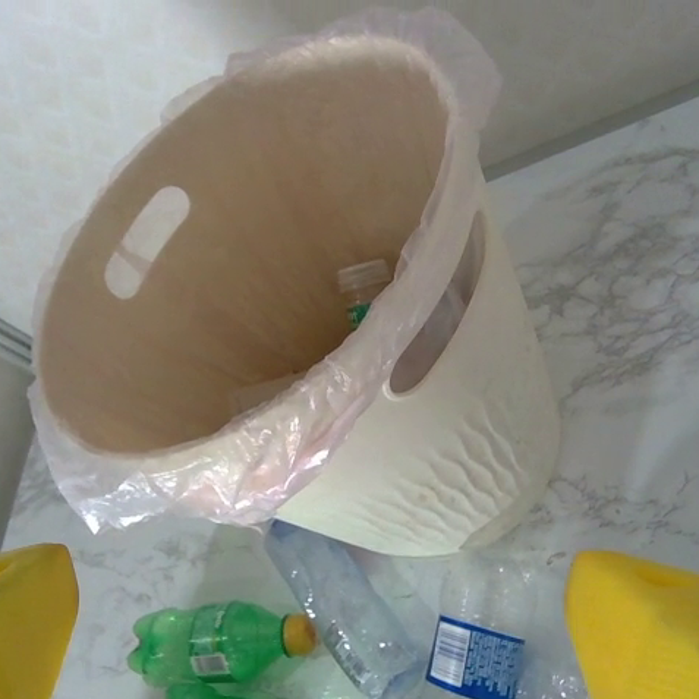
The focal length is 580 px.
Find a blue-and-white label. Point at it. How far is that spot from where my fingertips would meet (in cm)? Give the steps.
Where the fingertips would meet: at (321, 579), depth ≈ 9.3 cm
Blue-and-white label: at (475, 663), depth ≈ 35.7 cm
Ahead = object depth − fingertip depth = 35.7 − 9.3 = 26.4 cm
Right of the fingertips ≈ 9.8 cm
Down from the fingertips ≈ 15.5 cm
Distance = √(ahead² + right² + down²) = √(26.4² + 9.8² + 15.5²) = 32.1 cm
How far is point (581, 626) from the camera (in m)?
0.090
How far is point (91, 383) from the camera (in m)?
0.343
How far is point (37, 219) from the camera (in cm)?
71.8
